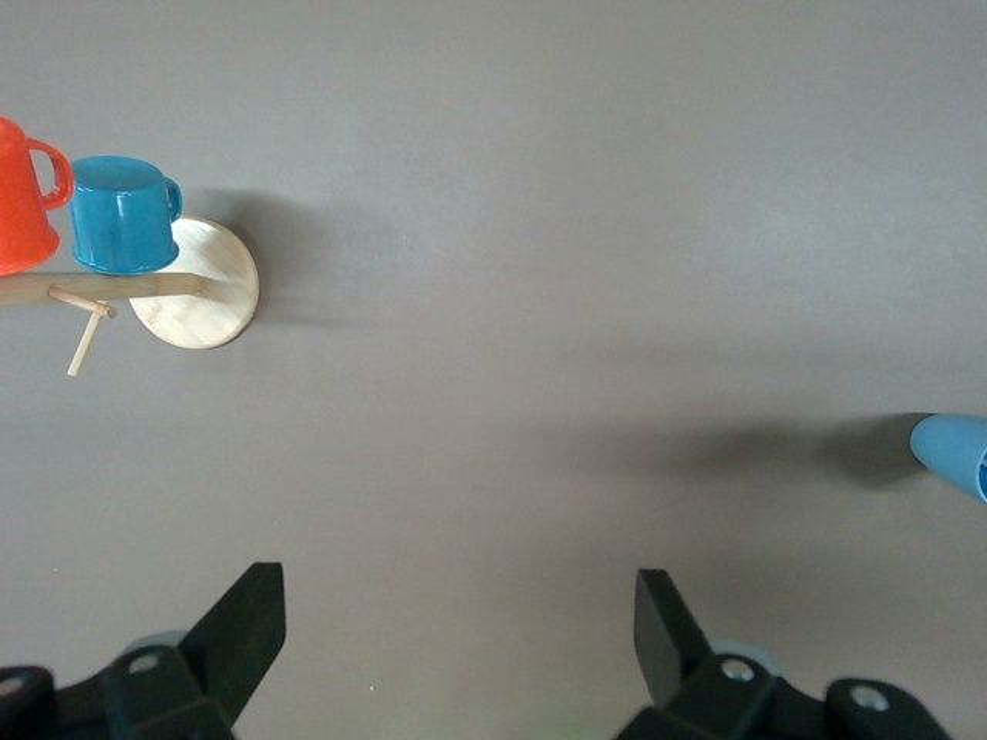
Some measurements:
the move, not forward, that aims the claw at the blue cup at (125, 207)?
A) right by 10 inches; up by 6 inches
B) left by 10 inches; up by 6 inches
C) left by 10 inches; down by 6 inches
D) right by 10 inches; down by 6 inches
B
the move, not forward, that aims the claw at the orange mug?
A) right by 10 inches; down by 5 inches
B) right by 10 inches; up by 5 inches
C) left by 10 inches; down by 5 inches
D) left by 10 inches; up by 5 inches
D
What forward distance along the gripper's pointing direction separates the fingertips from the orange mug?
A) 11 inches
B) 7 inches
B
